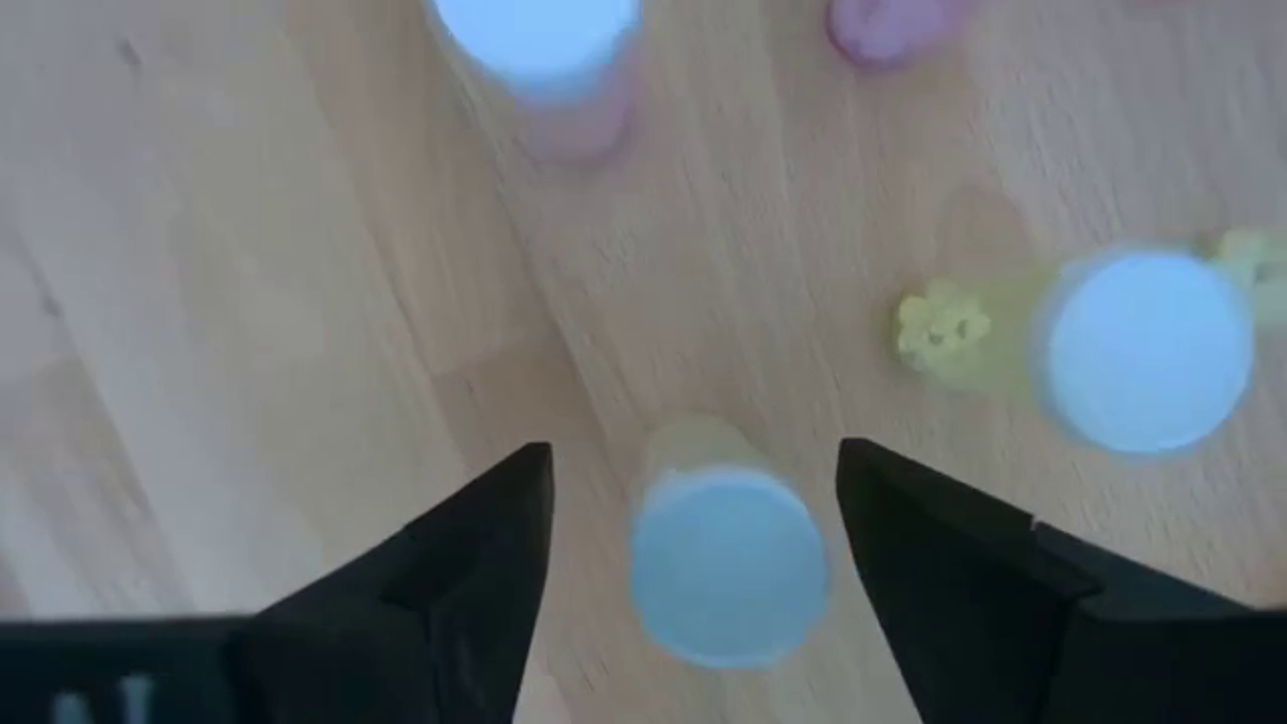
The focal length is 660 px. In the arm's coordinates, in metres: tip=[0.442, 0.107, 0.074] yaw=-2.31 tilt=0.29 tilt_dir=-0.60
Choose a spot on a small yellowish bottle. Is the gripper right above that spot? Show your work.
Small yellowish bottle: at (726, 554)
Going straight down, the gripper lands at: (706, 473)
Error right in the picture: about 0.002 m
Error up in the picture: about -0.005 m
Picture right, in the arm's axes = (cos(yaw), sin(yaw)) = (cos(-2.31), sin(-2.31)) = (-0.674, -0.739)
Picture up, in the arm's axes = (-sin(yaw), cos(yaw)) = (0.739, -0.674)
Move = error right * picture right + error up * picture up = 0.002 * (-0.674, -0.739) + (-0.005) * (0.739, -0.674) = (-0.005, 0.002) m
Goal = tip + move = (0.442, 0.107) + (-0.005, 0.002) = (0.437, 0.109) m
Distance to move = sqrt((-0.005)^2 + 0.002^2) = 0.005 m
Lined up (within 0.02 m)? 0.005 < 0.02, so yes
